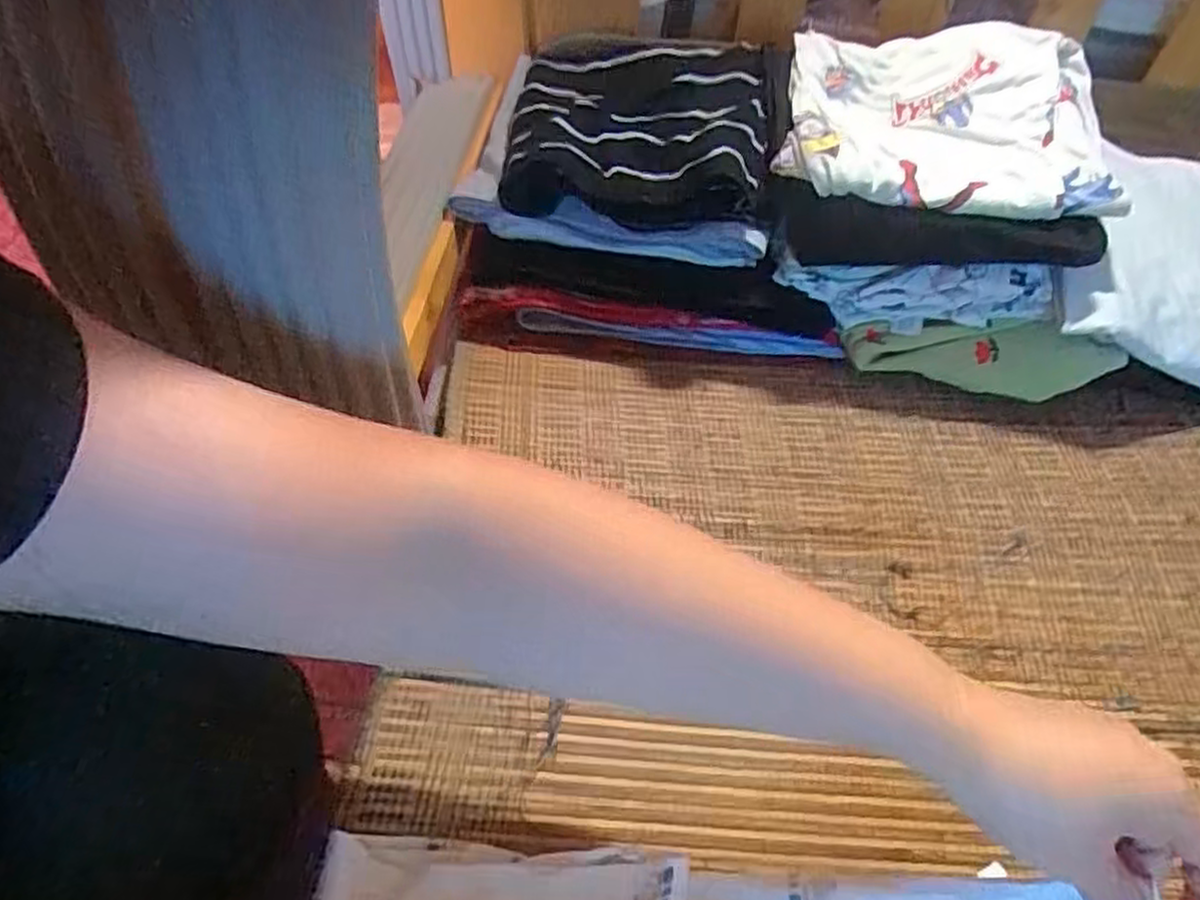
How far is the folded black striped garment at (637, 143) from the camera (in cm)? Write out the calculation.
Edge pixels: (505, 143), (775, 143)
Real span ≈ 20.7 cm
Apparent span = 775 - 505 = 270 px
Focal length ≈ 750 px
Depth = focal length * real span / apparent span = 750 * 20.7 / 270 = 57.5 cm
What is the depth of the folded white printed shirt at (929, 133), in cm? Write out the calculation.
Edge pixels: (772, 166), (1128, 198)
Real span ≈ 24.6 cm
Apparent span = sqrt((1128 - 772)^2 + (198 - 166)^2) = 357 px
Depth = focal length * real span / apparent span = 750 * 24.6 / 357 = 51.7 cm
